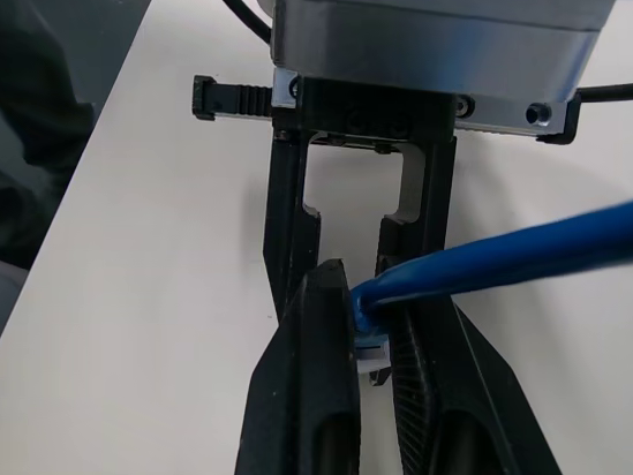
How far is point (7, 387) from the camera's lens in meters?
0.142

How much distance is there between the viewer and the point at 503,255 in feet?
0.181

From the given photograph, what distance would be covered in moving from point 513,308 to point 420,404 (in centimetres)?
11.2

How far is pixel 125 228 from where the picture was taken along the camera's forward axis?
177 millimetres

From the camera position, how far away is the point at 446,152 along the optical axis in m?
0.114

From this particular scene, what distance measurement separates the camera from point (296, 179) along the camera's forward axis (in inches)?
4.53

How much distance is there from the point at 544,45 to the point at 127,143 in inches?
7.11

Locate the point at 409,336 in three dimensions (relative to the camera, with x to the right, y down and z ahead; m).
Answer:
(0.014, 0.015, 0.070)

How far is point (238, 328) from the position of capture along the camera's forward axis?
0.155 metres

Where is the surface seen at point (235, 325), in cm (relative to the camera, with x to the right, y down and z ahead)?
(-2.7, 3.0, 15.5)

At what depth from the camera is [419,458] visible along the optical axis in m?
0.064

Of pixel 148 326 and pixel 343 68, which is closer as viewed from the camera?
pixel 343 68

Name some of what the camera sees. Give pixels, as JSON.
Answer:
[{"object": "blue cable", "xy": [530, 250]}]

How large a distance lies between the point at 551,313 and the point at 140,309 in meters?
0.145

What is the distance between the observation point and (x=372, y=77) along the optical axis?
7.7 cm

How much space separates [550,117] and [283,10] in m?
0.077

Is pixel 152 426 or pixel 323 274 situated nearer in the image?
pixel 323 274

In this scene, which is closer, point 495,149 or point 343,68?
point 343,68
